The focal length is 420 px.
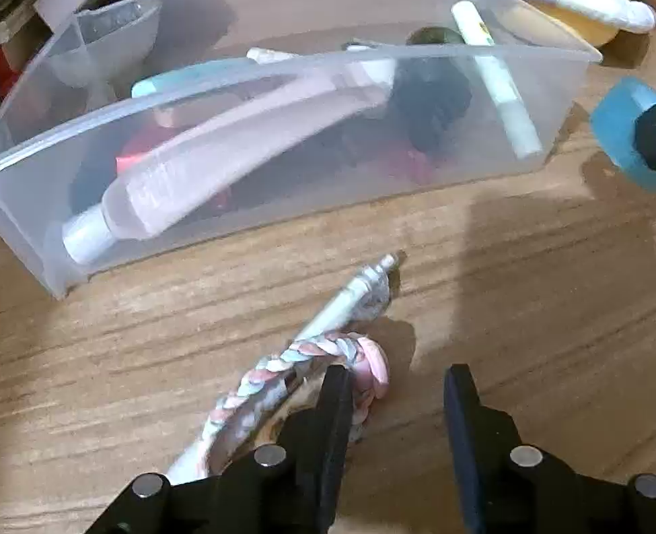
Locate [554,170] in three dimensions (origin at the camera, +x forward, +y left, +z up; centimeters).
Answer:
(19.6, -12.1, 5.4)

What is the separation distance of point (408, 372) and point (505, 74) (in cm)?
11.9

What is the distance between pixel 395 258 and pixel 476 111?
0.07 meters

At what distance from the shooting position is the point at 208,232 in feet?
0.57

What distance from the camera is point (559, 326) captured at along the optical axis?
14.2 centimetres

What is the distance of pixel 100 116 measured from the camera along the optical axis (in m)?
0.11

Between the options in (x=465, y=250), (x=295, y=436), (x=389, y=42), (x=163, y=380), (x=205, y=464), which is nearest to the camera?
(x=295, y=436)

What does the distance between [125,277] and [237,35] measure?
0.17 m

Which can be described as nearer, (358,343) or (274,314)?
(358,343)

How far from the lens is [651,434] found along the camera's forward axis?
0.11m

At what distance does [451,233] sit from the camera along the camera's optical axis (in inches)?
6.80

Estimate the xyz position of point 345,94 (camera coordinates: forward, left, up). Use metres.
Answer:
(0.134, -0.004, 0.059)

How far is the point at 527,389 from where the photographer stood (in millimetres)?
129

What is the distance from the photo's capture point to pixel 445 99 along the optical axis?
5.68 inches

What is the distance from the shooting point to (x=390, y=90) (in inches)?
5.35

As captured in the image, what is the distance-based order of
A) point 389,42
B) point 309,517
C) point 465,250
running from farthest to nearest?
point 389,42, point 465,250, point 309,517

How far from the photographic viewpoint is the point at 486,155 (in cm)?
17.7

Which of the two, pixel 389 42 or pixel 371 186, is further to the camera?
pixel 389 42

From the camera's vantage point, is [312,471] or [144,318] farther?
[144,318]

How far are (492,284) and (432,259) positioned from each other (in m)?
0.03

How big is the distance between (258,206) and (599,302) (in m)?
0.15

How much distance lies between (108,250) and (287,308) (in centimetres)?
8.3

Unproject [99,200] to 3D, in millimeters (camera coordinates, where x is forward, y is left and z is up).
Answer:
(138, 87, 25)
